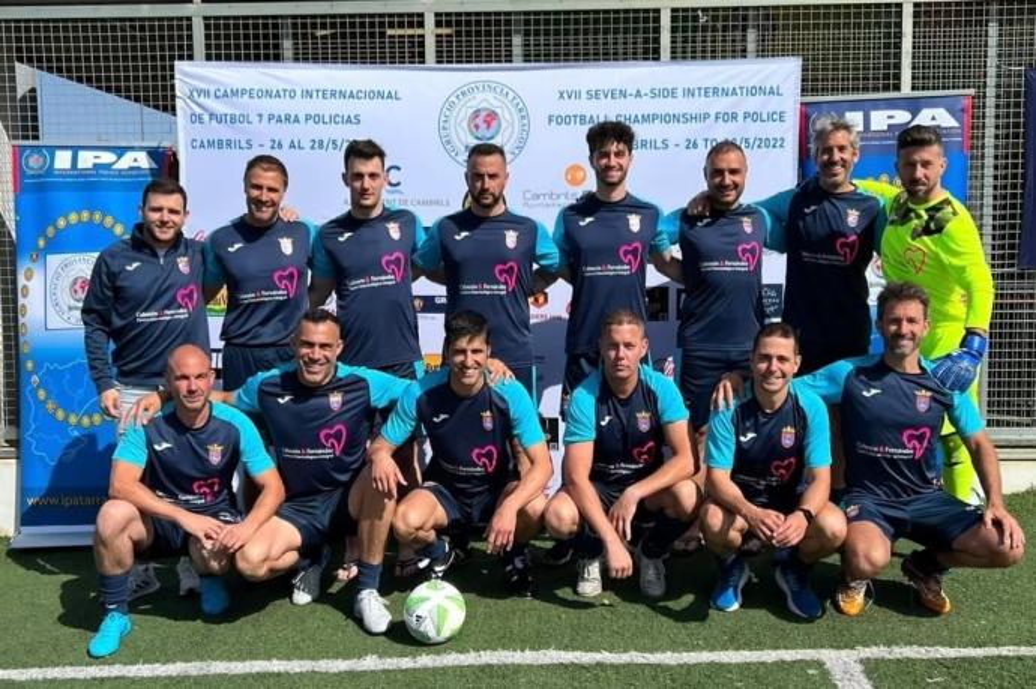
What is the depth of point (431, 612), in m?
3.26
